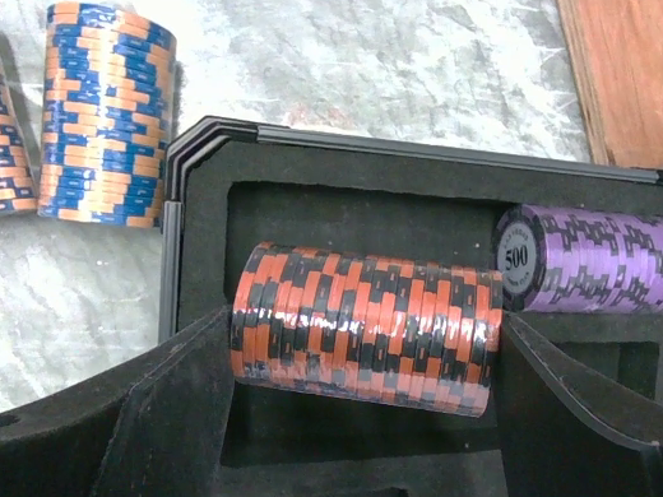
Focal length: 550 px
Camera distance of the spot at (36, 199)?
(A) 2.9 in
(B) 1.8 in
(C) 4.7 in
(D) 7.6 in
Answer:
(D) 7.6 in
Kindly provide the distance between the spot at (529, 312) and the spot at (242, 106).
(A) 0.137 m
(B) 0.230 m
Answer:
(A) 0.137 m
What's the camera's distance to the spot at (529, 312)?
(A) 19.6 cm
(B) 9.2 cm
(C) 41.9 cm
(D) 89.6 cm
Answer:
(A) 19.6 cm
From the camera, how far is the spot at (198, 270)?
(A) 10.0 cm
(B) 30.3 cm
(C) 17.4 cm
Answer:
(C) 17.4 cm
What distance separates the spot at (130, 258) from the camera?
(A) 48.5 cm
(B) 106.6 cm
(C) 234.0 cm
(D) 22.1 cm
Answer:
(D) 22.1 cm
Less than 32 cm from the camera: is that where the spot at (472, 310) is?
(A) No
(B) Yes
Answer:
(B) Yes
